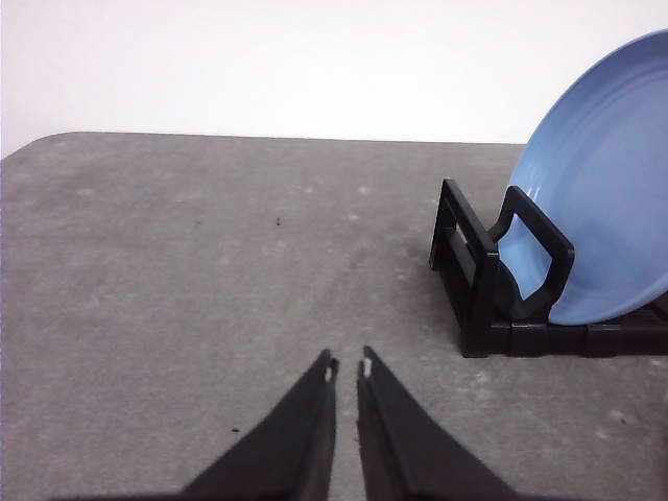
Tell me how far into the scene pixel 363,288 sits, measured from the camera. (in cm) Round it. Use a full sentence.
Pixel 363,288 is at a depth of 38 centimeters.
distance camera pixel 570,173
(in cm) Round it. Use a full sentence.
Pixel 570,173 has a depth from the camera of 38 centimeters.
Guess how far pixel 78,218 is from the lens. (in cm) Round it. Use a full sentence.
Pixel 78,218 appears at a camera distance of 46 centimeters.
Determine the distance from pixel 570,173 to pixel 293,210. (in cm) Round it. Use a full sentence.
A straight line from pixel 570,173 to pixel 293,210 would be 26 centimeters long.
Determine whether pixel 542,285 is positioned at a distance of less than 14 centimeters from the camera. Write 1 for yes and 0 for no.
0
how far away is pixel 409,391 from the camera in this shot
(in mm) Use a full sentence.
Pixel 409,391 is at a depth of 284 millimeters.
